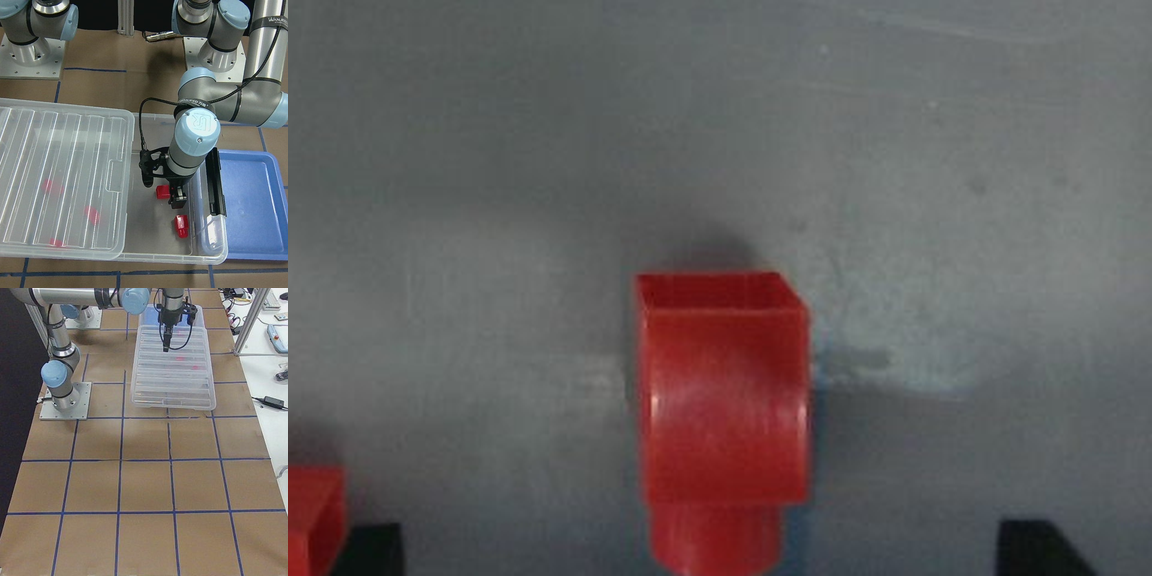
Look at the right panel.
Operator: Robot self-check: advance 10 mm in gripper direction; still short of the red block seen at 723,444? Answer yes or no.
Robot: Yes
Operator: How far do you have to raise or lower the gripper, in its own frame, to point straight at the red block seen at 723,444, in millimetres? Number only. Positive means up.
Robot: 5
